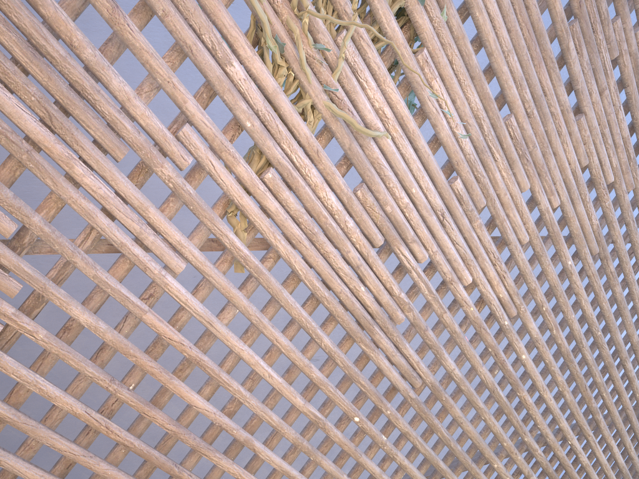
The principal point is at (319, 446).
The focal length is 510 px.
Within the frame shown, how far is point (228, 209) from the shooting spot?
1.10 m

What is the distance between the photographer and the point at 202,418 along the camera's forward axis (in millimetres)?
2710

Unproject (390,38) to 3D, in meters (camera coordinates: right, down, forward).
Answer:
(0.16, -0.90, 1.13)

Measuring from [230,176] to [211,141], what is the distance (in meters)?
0.07

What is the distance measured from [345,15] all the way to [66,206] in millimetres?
1546

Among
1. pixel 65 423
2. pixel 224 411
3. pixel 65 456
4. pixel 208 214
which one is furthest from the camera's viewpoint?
pixel 65 423

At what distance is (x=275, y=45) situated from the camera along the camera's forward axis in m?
1.00

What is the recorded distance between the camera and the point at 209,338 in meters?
1.19

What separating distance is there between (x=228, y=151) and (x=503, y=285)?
0.92m

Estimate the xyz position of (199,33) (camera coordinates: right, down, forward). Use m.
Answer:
(-0.22, -0.75, 0.94)

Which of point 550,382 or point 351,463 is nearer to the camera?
point 550,382

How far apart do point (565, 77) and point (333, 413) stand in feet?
7.63

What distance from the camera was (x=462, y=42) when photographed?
1220 mm

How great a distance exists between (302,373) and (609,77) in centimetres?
179

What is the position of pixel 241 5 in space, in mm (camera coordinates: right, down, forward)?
(-326, -1847, 2155)

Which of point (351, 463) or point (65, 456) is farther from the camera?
point (351, 463)

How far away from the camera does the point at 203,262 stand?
107 cm

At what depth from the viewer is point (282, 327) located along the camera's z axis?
2.72 metres

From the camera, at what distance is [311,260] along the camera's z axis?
3.94ft

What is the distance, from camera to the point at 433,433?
5.55 feet

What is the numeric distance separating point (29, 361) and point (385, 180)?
70.8 inches

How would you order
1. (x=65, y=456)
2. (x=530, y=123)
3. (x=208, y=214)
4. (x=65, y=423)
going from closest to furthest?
(x=208, y=214), (x=65, y=456), (x=530, y=123), (x=65, y=423)

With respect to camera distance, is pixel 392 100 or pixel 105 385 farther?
pixel 392 100
